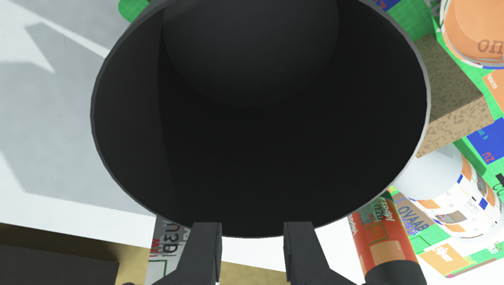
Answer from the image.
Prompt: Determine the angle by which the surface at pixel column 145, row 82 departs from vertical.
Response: 9 deg

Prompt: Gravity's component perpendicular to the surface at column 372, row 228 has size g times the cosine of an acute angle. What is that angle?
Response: 90 deg

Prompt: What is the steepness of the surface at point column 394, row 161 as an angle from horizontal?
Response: 84 deg

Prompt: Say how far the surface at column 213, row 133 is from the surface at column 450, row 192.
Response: 9 inches

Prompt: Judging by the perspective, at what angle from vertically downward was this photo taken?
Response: 42 deg

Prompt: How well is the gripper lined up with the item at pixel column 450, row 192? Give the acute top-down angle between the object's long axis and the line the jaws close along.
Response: 46 deg

